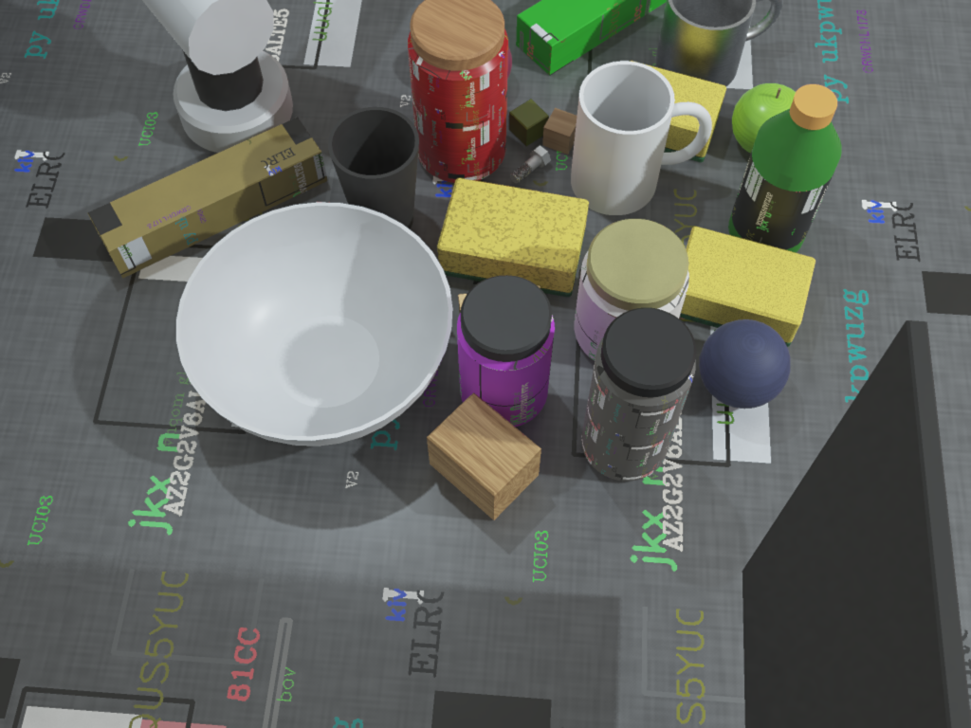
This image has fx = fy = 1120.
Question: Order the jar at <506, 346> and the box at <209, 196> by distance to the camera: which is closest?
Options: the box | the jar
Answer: the jar

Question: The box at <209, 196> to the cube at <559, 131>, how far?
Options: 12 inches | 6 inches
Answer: 12 inches

